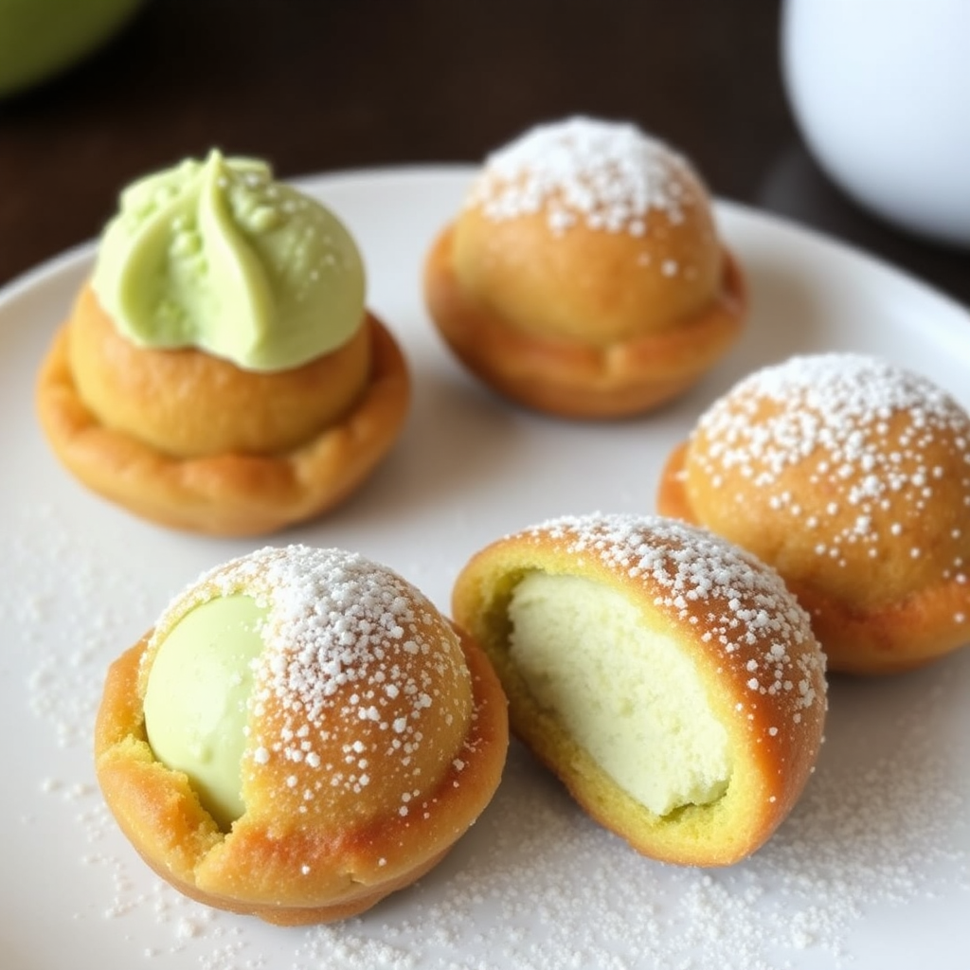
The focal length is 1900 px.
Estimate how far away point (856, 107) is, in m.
0.427
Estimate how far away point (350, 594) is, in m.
0.293
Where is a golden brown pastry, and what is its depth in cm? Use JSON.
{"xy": [298, 735], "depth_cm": 28.0}
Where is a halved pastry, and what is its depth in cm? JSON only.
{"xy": [653, 677], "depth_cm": 30.2}
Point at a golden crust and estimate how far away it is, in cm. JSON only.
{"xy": [275, 839], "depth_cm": 27.8}
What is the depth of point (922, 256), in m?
0.458
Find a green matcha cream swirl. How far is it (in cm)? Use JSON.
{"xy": [230, 267], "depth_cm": 33.7}
